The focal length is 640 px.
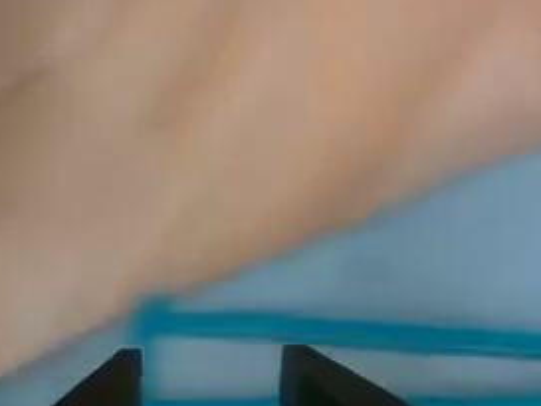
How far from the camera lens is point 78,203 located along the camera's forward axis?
150 millimetres

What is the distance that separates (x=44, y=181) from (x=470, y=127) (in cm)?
10.5

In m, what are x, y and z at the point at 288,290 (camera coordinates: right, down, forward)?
(0.004, 0.021, 0.153)

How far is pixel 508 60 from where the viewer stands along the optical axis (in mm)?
178

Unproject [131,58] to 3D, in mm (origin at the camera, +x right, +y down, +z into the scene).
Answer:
(-35, -36, 161)

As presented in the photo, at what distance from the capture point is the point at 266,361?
148mm

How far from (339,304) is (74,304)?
6.2 cm

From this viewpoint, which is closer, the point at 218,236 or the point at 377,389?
the point at 377,389

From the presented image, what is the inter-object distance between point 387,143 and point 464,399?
63 mm

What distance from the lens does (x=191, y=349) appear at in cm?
14.6

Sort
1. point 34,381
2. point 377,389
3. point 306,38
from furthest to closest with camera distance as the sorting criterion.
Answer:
point 306,38 > point 34,381 > point 377,389

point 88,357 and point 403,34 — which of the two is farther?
point 403,34

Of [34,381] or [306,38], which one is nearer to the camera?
[34,381]

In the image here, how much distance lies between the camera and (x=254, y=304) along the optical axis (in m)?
0.15

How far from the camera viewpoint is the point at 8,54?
0.512 feet

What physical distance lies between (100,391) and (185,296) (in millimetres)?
68

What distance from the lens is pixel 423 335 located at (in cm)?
15.6

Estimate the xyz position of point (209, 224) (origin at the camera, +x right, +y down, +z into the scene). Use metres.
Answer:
(-0.015, 0.005, 0.154)

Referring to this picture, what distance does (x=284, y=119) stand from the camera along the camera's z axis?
0.16 meters

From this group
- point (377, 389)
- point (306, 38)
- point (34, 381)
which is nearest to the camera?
point (377, 389)

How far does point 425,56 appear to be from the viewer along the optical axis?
0.572 feet

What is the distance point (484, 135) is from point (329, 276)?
2.08 inches

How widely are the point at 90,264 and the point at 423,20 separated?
10.4 cm
